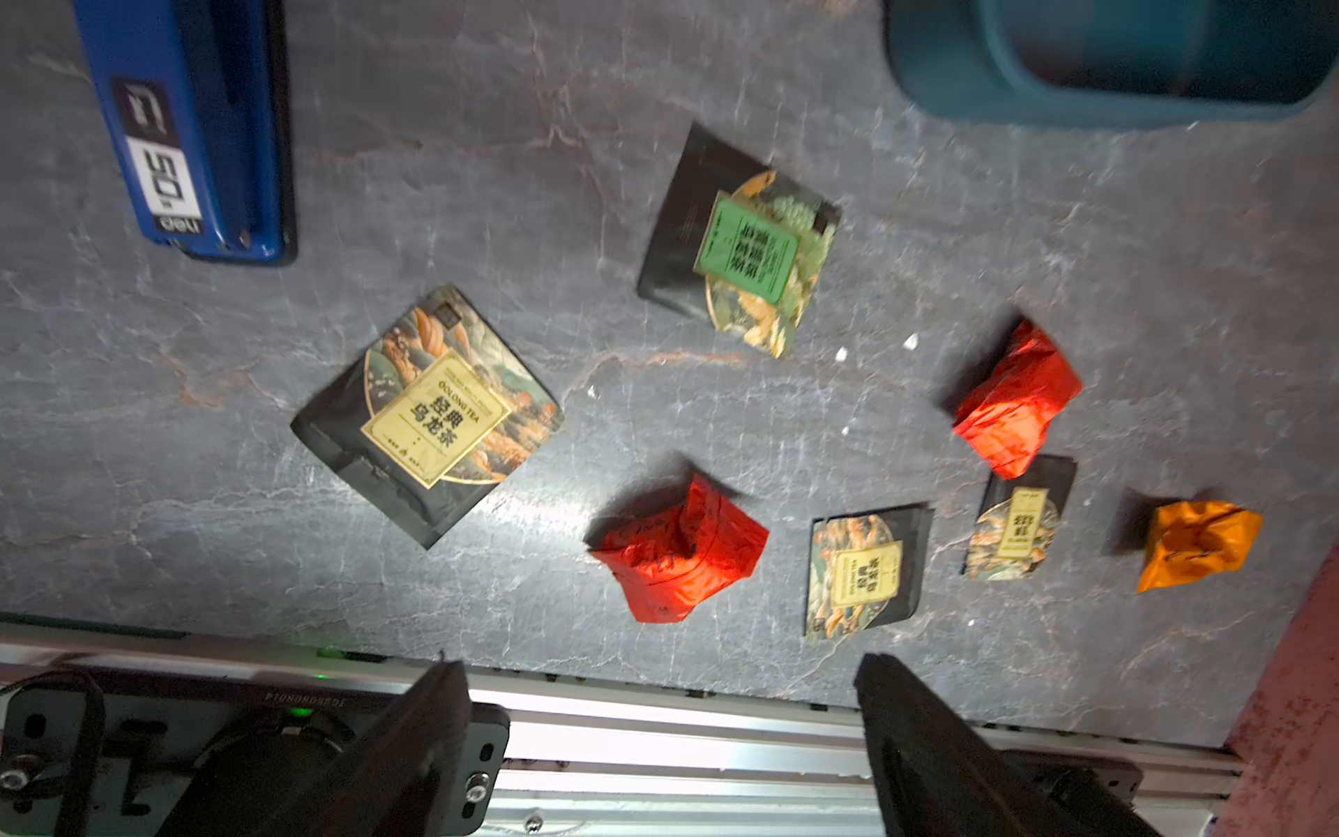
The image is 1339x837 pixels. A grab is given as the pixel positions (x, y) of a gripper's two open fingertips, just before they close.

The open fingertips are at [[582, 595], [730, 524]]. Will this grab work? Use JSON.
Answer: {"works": false, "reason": "slips"}

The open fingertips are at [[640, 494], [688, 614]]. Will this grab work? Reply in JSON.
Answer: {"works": true}

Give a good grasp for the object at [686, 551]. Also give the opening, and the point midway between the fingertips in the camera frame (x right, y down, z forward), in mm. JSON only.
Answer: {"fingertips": [[616, 494], [696, 615]], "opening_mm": 86, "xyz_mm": [-3, 71, 250]}

